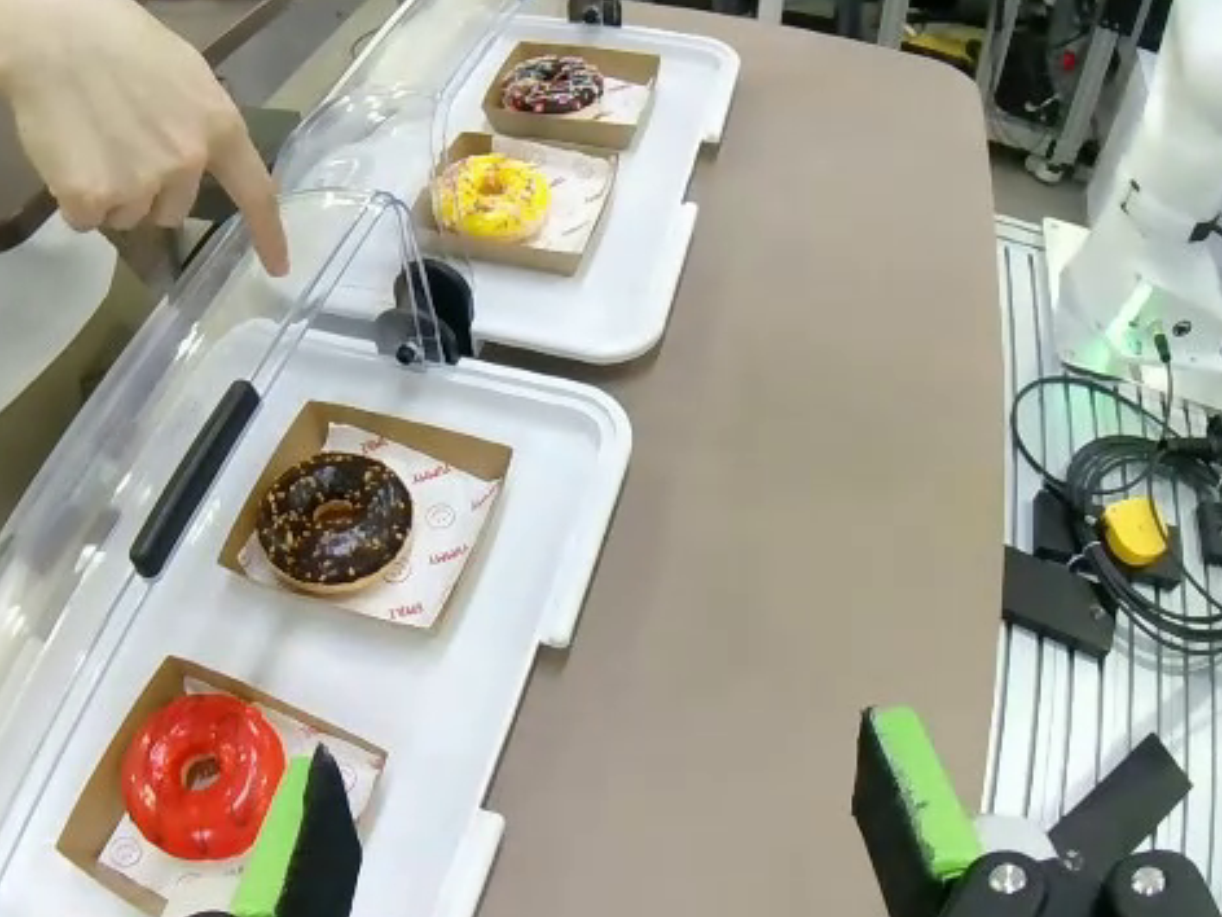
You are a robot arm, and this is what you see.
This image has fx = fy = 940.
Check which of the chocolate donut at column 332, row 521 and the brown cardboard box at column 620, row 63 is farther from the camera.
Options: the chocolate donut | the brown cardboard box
the brown cardboard box
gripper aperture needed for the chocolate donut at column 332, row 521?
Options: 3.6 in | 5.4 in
3.6 in
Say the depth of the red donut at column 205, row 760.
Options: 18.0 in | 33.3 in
18.0 in
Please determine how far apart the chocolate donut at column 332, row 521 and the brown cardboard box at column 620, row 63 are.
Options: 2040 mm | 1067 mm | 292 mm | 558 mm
558 mm
